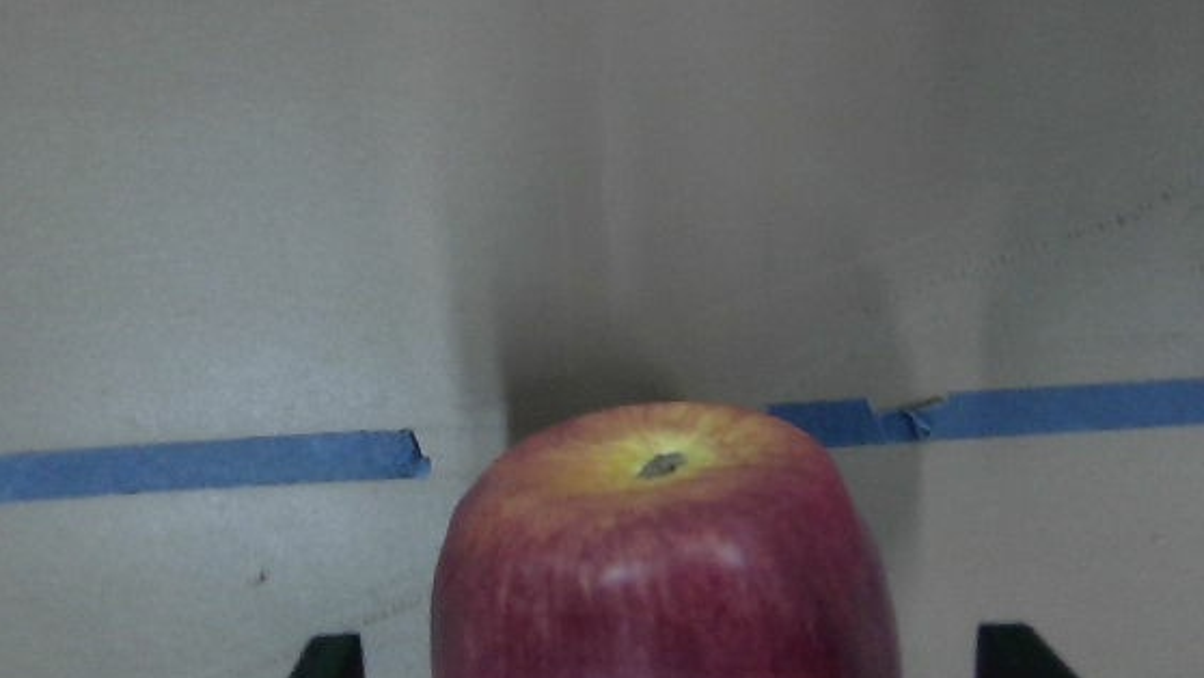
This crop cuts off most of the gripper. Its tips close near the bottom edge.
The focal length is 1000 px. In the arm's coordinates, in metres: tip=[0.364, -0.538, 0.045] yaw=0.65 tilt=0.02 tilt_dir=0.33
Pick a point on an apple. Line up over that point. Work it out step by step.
Apple: pixel (663, 625)
Where the gripper would land: (665, 657)
Error right in the image ≈ -0.003 m
Error up in the image ≈ 0.016 m
Image right, in the arm's axes = (cos(yaw), sin(yaw)) = (cos(0.65), sin(0.65)) = (0.796, 0.605)
Image up, in the arm's axes = (-sin(yaw), cos(yaw)) = (-0.605, 0.796)
Move = error right × image right + error up × image up = -0.003 × (0.796, 0.605) + 0.016 × (-0.605, 0.796) = (-0.012, 0.011) m
New position = tip + move = (0.364, -0.538) + (-0.012, 0.011) = (0.352, -0.527) m
Distance to move = √((-0.012)² + 0.011²) = 0.016 m
Lined up before the move (within 0.02 m)? 0.016 < 0.02, so yes
